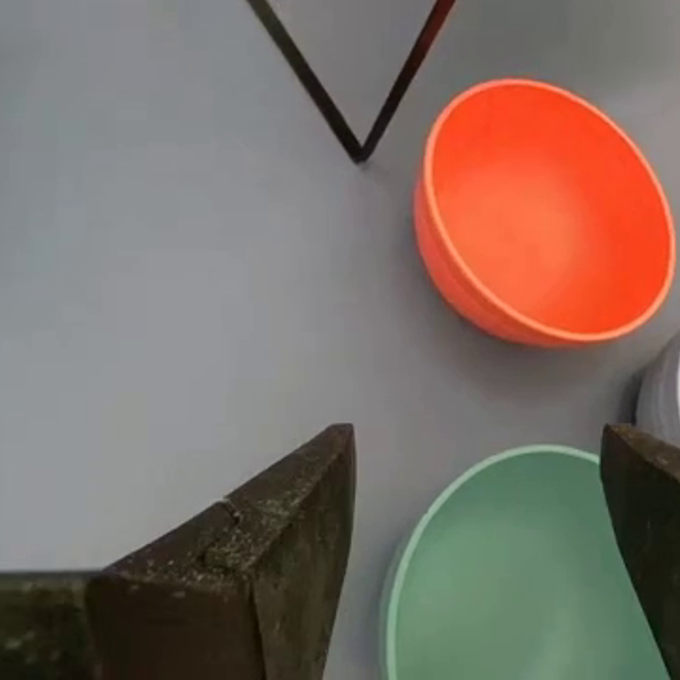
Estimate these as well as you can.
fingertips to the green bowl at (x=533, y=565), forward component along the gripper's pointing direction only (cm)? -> 15.6
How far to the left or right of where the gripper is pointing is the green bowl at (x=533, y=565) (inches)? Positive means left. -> -1.7
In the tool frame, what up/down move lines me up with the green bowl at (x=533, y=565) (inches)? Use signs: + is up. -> -6.1
